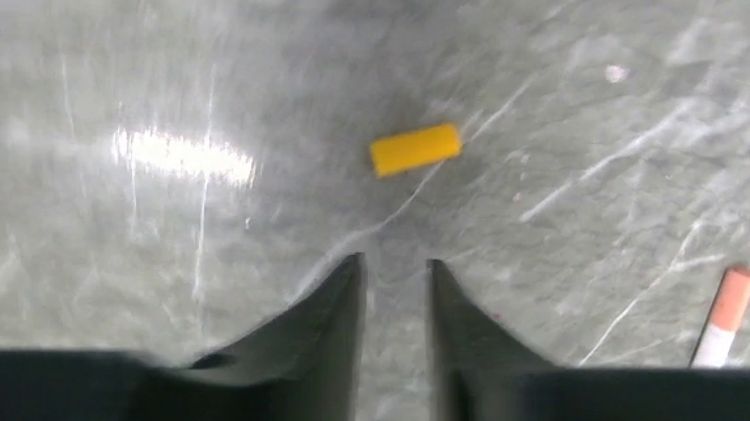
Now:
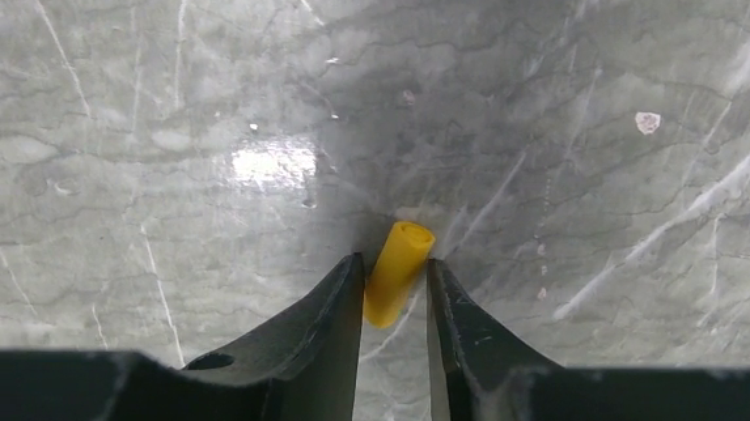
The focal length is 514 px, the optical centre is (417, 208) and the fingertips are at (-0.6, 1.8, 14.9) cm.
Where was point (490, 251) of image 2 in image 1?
[488, 152]
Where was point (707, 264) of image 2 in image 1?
[630, 194]
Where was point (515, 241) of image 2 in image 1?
[508, 147]
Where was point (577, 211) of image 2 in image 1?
[557, 132]
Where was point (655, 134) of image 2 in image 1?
[618, 83]
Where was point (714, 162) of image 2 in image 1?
[648, 115]
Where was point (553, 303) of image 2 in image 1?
[522, 207]
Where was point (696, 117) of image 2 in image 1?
[645, 77]
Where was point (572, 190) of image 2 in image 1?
[557, 114]
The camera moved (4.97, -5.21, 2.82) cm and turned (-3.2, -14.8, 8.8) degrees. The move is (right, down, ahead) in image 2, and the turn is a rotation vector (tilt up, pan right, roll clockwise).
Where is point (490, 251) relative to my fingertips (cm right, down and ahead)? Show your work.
Match in image 1: (488, 152)
Lens distortion: small
Corrected for the turn = (488, 152) rotated by (3.2, 14.8, -8.8) degrees = (620, 96)
Parallax in y = 96 - 251 = -155 px
Pixels from centre = 96 - 208 = -112 px
Depth = (focal length * move down - pixels from centre * move ahead) / parallax = (514 * (-5.21) - (-112) * 2.82) / (-155) = (-2677.94 - (-315.84)) / (-155) = -2362.1 / (-155) = 15.2 cm
Right of the camera = (x - centre x) * depth / focal length = (490 - 417) * 15.2 / 514 = 2.2 cm
Down from the camera = (y - centre y) * depth / focal length = (251 - 208) * 15.2 / 514 = 1.3 cm
Offset = (right, down, depth) - fingertips = (2.2, 1.3, 15.2) - (-0.6, 1.8, 14.9) = (2.8, -0.5, 0.3) cm
Between the fingers? maybe
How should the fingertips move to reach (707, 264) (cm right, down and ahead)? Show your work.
Match in image 1: (630, 194)
Lens distortion: small
Corrected for the turn = (630, 194) rotated by (3.2, 14.8, -8.8) degrees = (802, 111)
Parallax in y = 111 - 264 = -153 px
Pixels from centre = 111 - 208 = -97 px
Depth = (focal length * move down - pixels from centre * move ahead) / parallax = (514 * (-5.21) - (-97) * 2.82) / (-153) = (-2677.94 - (-273.54)) / (-153) = -2404.4 / (-153) = 15.7 cm
Right of the camera = (x - centre x) * depth / focal length = (707 - 417) * 15.7 / 514 = 8.9 cm
Down from the camera = (y - centre y) * depth / focal length = (264 - 208) * 15.7 / 514 = 1.7 cm
Offset = (right, down, depth) - fingertips = (8.9, 1.7, 15.7) - (-0.6, 1.8, 14.9) = (9.5, -0.1, 0.8) cm
Between the fingers? no
